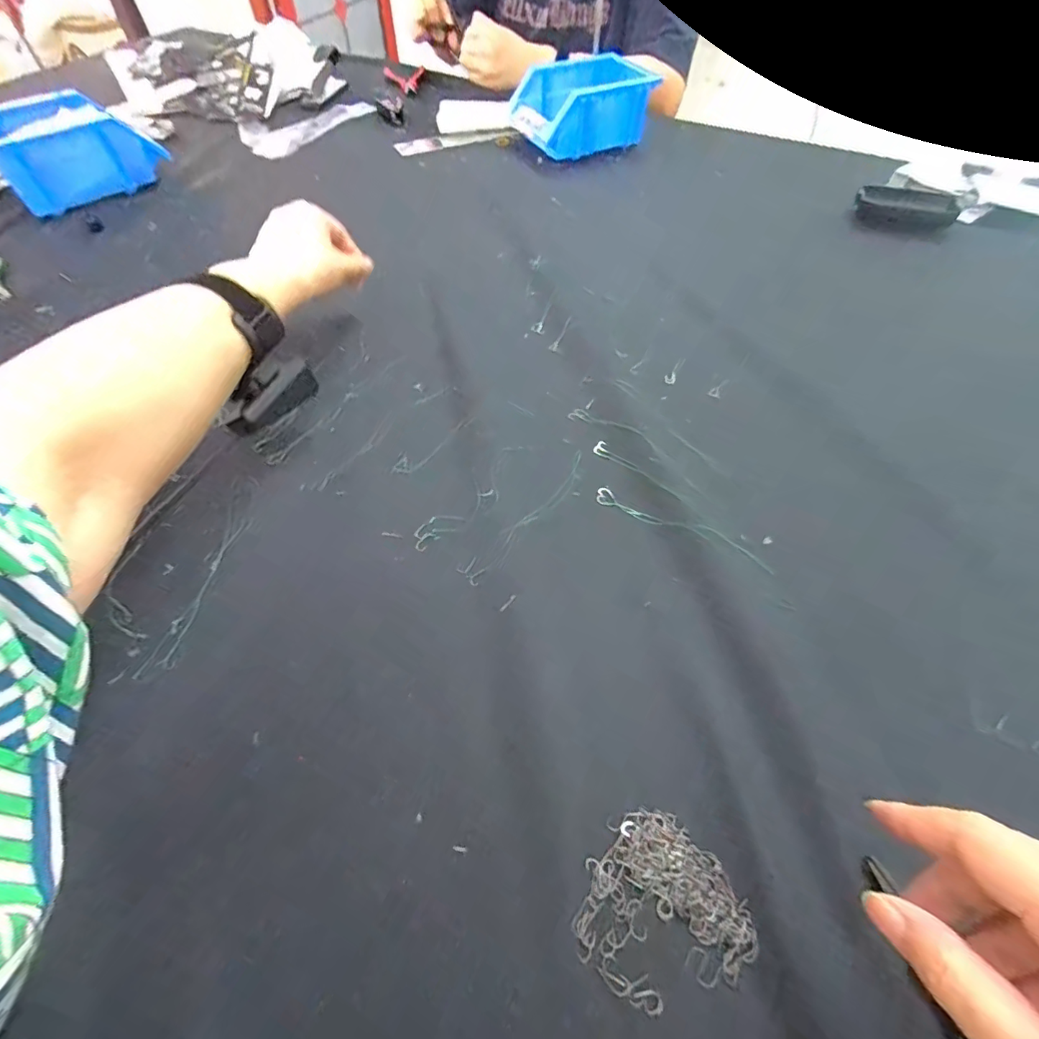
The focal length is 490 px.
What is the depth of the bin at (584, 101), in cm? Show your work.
Endpoints: (508, 117), (660, 80)
Real span ≈ 22.6 cm
Span in pixels = √((660 − 508)² + (117 − 80)²) = 156 px
Depth = focal length × real span ÷ span in pixels = 490 × 22.6 ÷ 156 = 71.0 cm
